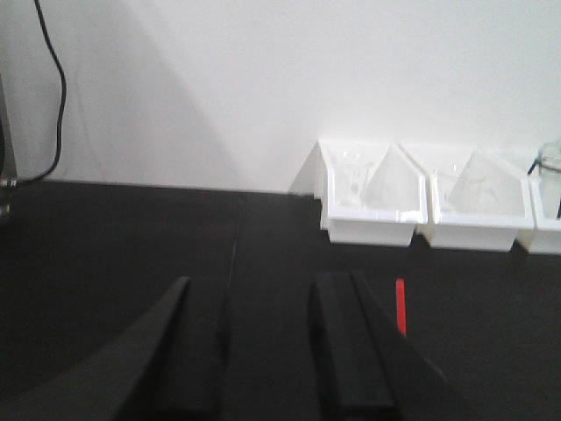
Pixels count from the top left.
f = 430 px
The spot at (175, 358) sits 0.080 m from the camera.
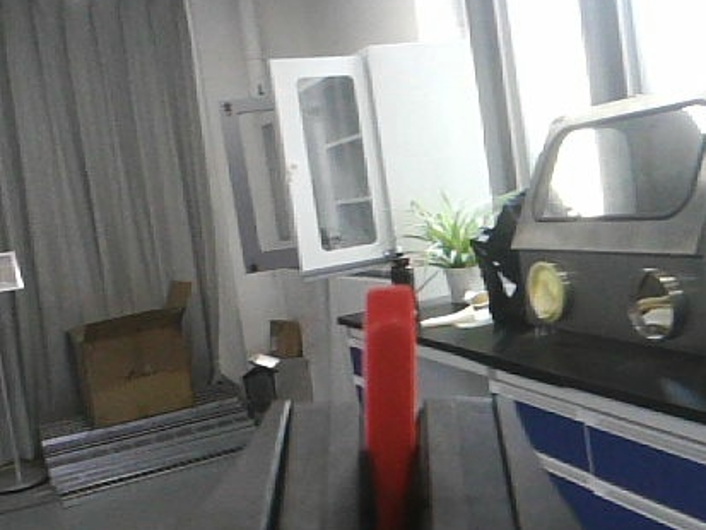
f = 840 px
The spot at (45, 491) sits 4.017 m from the camera.
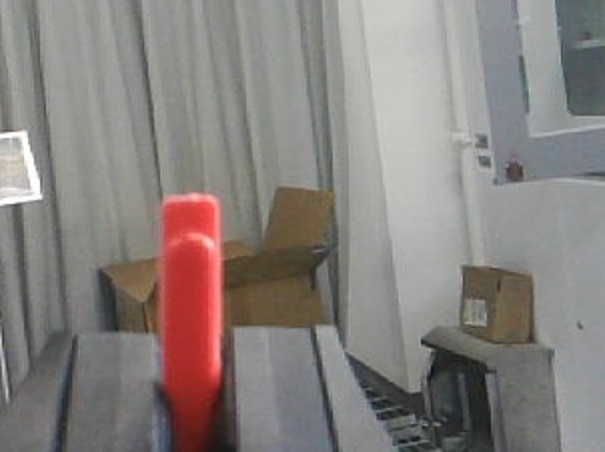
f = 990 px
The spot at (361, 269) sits 3.382 m from the camera.
